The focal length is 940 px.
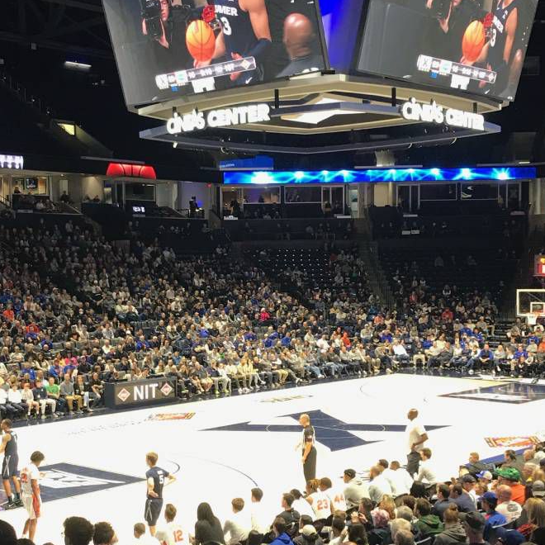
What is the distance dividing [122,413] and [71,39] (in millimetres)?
28492

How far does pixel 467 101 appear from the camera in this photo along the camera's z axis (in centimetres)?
1679

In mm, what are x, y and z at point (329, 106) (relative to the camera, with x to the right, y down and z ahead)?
(1013, -2985, 16730)

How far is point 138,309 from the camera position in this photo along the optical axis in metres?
35.6

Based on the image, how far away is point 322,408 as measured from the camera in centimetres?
2663

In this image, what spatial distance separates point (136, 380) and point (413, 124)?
11620mm

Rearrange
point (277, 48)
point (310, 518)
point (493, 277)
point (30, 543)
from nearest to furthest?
point (30, 543) < point (310, 518) < point (277, 48) < point (493, 277)

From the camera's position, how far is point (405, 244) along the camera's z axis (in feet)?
161

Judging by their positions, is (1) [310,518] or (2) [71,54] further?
(2) [71,54]

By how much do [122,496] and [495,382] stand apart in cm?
1875

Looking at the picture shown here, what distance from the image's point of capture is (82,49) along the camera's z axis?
154 feet

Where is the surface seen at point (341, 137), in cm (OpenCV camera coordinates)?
(166, -326, 2257)

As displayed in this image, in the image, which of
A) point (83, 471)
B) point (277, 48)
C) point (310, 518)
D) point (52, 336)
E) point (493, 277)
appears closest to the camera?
point (310, 518)

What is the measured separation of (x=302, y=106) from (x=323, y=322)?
24.4 metres

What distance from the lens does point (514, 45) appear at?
16.6m

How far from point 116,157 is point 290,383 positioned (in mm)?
19354

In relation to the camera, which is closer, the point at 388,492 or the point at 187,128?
the point at 388,492

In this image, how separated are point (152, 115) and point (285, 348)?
18072 mm

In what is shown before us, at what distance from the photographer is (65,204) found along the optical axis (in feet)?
146

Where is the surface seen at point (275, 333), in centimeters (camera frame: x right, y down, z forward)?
(11, 238, 3692)

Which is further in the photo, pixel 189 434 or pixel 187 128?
pixel 189 434

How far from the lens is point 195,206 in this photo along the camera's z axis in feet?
169

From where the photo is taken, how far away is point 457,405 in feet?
87.6
